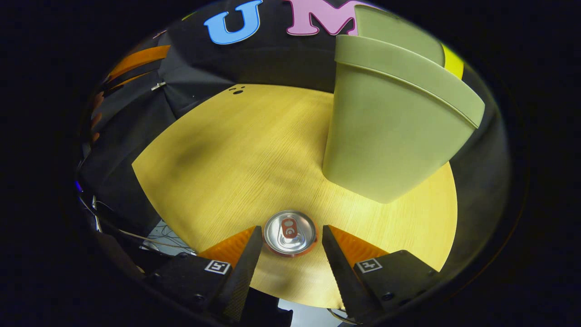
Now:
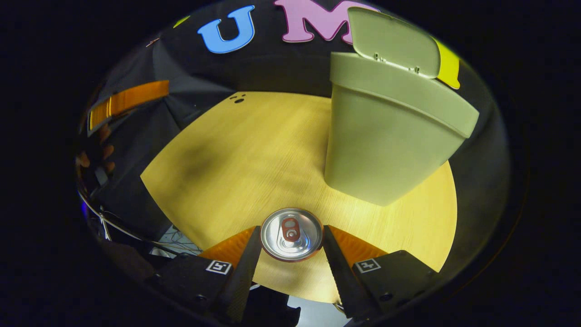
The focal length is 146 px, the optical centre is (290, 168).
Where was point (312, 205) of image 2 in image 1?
[309, 200]
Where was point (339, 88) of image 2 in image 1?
[345, 67]
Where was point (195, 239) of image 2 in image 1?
[181, 231]
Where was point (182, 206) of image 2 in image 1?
[170, 195]
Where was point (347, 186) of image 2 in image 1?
[347, 180]
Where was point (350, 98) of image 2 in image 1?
[357, 77]
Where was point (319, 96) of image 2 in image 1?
[320, 90]
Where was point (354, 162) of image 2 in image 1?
[358, 151]
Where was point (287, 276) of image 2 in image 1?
[278, 279]
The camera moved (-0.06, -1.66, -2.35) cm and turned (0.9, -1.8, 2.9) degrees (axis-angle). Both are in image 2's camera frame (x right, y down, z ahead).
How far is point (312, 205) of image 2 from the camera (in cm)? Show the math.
In image 1: (309, 200)
Lens distortion: too large to triangulate
Depth by eye ≈ 26.5 cm
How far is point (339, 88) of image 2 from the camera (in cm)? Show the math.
In image 1: (345, 67)
Lens distortion: too large to triangulate
Depth by eye ≈ 12.4 cm
